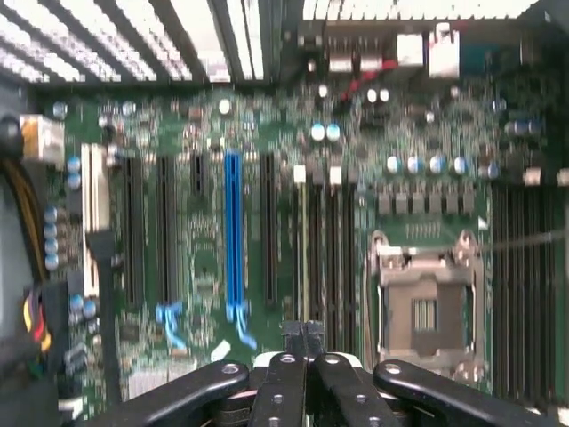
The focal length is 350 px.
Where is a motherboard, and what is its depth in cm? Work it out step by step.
Location: (258, 211)
Edges: (46, 259), (491, 231)
Size in pixels = √((491 − 46)² + (259 − 231)²) = 446 px
Physical size ≈ 27.0 cm
Distance = focal length × physical size / size in pixels = 350 × 27.0 / 446 = 21.2 cm
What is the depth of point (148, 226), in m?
0.21
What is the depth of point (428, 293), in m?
0.21
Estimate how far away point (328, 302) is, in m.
0.21
